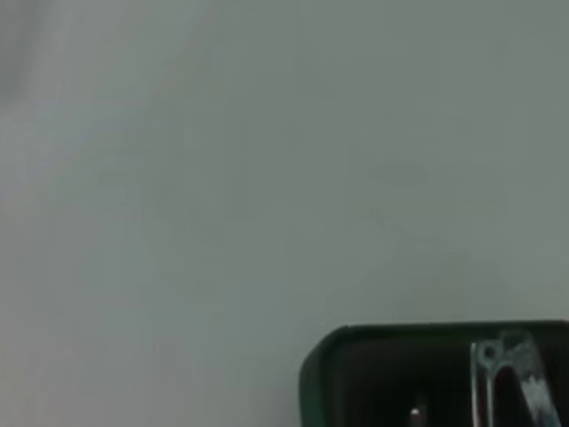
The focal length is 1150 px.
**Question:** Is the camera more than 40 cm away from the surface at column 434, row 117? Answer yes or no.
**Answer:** No.

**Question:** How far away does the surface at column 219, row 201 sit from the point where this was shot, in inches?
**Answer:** Around 10.3 in.

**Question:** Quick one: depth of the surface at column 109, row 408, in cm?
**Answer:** Around 24.1 cm.

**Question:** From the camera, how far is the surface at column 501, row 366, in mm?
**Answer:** Around 246 mm.

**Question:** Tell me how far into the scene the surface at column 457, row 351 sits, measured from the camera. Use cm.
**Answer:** Around 24.7 cm.

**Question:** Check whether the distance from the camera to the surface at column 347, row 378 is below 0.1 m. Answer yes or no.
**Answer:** No.

